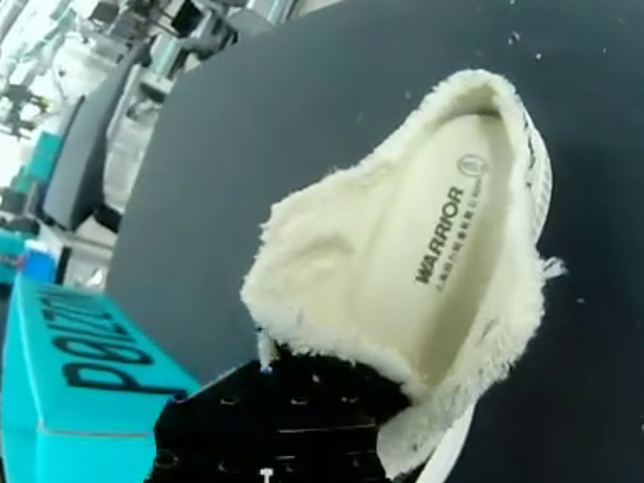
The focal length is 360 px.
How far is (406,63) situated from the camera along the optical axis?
24.5cm

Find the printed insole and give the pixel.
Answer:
(448, 231)

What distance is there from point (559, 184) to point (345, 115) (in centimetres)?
17.0

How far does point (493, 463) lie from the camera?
0.461ft

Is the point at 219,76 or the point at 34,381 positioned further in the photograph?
the point at 219,76

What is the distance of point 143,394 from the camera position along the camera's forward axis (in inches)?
8.77

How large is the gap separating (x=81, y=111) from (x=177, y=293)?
1.815 m

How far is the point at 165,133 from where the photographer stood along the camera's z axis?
1.658ft

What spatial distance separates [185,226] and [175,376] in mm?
170

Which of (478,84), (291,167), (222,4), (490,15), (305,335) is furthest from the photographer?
(222,4)

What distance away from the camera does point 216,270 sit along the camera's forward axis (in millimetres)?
319

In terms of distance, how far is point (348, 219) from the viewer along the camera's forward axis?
5.50 inches

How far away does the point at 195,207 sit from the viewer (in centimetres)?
37.4

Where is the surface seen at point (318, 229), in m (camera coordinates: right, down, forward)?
(-0.001, -0.004, 0.132)

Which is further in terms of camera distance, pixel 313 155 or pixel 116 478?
pixel 313 155

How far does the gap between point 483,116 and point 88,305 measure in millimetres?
474

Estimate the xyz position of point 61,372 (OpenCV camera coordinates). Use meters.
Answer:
(-0.181, 0.096, 0.191)

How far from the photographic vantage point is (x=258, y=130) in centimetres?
33.9
